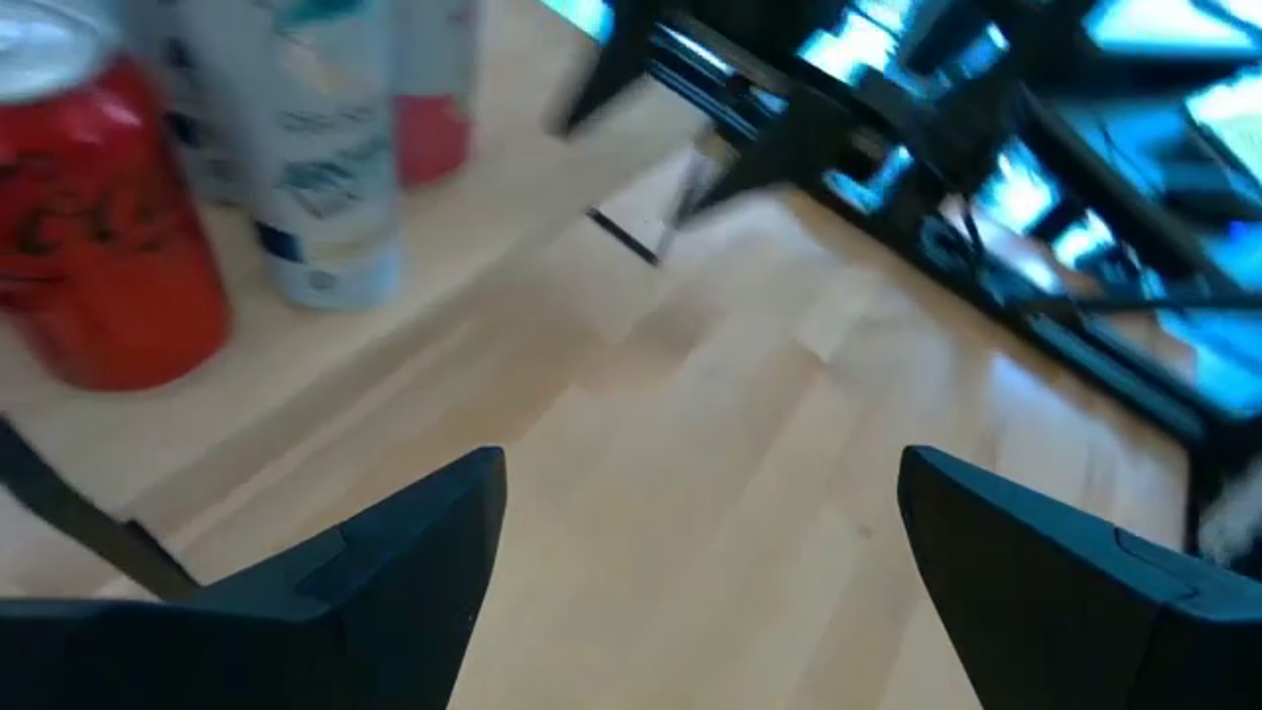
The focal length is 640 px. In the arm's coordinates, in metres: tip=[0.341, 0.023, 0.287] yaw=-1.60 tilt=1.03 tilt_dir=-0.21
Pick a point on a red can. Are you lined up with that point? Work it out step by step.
Red can: at (111, 292)
Spot straight below the gripper: below the image
Gap right in the image ≈ -0.154 m
Gap up in the image ≈ 0.084 m
Image right, in the arm's axes = (cos(yaw), sin(yaw)) = (cos(-1.60), sin(-1.60)) = (-0.029, -1.000)
Image up, in the arm's axes = (-sin(yaw), cos(yaw)) = (1.000, -0.029)
Move = gap right · image right + gap up · image up = -0.154 · (-0.029, -1.000) + 0.084 · (1.000, -0.029) = (0.088, 0.152) m
Target = tip + move = (0.341, 0.023) + (0.088, 0.152) = (0.429, 0.175) m
Distance to move = √(0.088² + 0.152²) = 0.176 m
Lined up (within 0.02 m)? 0.176 ≥ 0.02, so no
